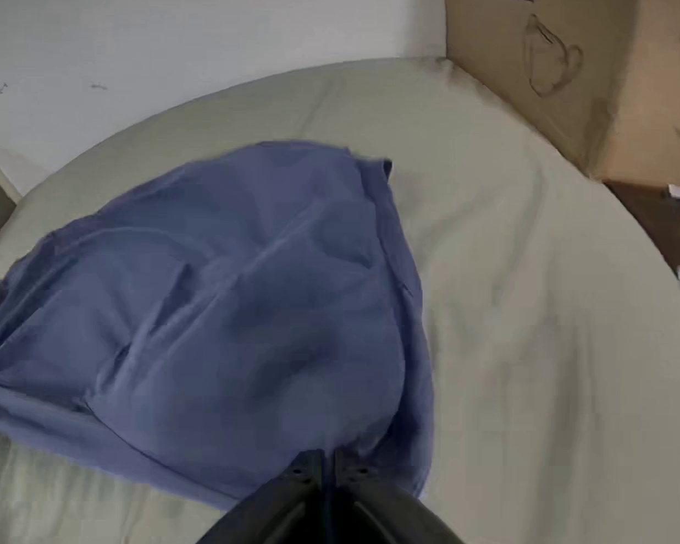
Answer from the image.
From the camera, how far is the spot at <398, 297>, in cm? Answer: 20.3 cm.
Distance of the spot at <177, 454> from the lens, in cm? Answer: 15.4 cm.
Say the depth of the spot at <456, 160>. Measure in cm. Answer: 32.3 cm.
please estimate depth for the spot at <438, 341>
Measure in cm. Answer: 19.0 cm.
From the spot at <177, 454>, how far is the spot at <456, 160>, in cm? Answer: 37.1 cm.
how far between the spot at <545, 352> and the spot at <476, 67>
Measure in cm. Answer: 62.9 cm.
